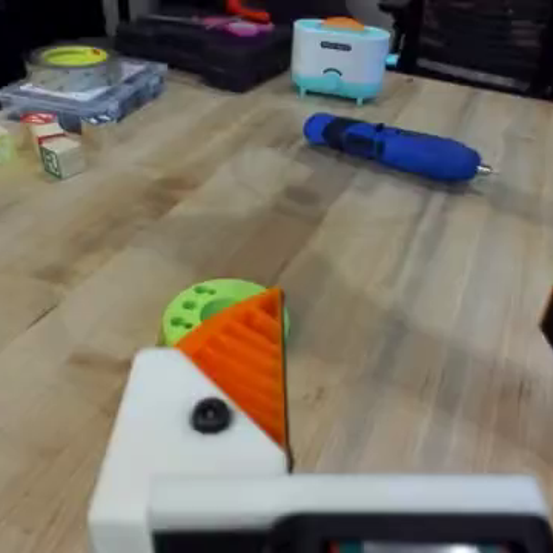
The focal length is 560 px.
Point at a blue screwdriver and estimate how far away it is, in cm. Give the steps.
Location: (432, 155)
Opposite edges: (304, 124), (492, 171)
Apparent size = sqrt((492 - 304)^2 + (171 - 124)^2) = 194 px
Real size ≈ 22.2 cm
Depth = focal length * real size / apparent size = 560 * 22.2 / 194 = 64.1 cm
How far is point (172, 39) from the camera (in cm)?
81.4
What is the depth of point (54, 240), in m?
0.487
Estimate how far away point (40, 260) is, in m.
0.464
